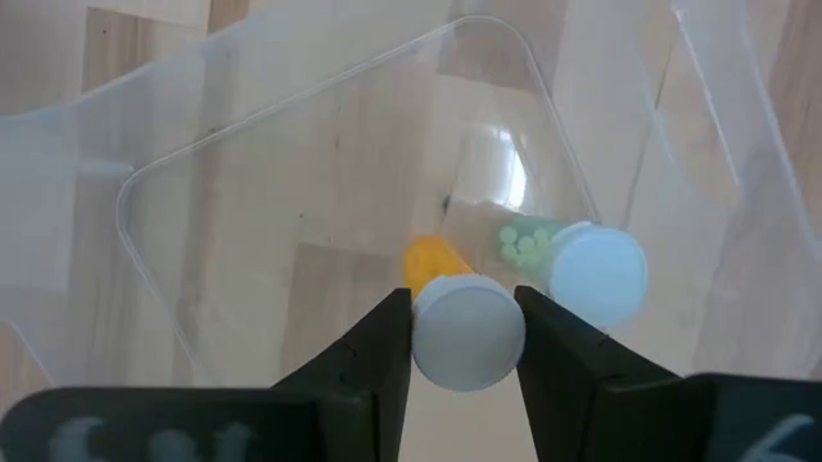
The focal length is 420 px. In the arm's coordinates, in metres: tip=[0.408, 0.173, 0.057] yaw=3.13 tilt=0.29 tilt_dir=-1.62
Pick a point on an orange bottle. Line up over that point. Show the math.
Orange bottle: pixel (460, 320)
Going straight down, the gripper lands at: (454, 303)
Offset right in the image: about -0.001 m
Offset up in the image: about 0.000 m
Image right, in the arm's axes = (cos(yaw), sin(yaw)) = (cos(3.13), sin(3.13)) = (-1.000, 0.012)
Image up, in the arm's axes = (-sin(yaw), cos(yaw)) = (-0.012, -1.000)
Move = offset right * image right + offset up * image up = -0.001 * (-1.000, 0.012) + 0.000 * (-0.012, -1.000) = (0.001, 0.000) m
Goal = tip + move = (0.408, 0.173) + (0.001, 0.000) = (0.409, 0.173) m
Distance to move = sqrt(0.001^2 + 0.000^2) = 0.001 m
Lined up before the move (within 0.02 m)? 0.001 < 0.02, so yes
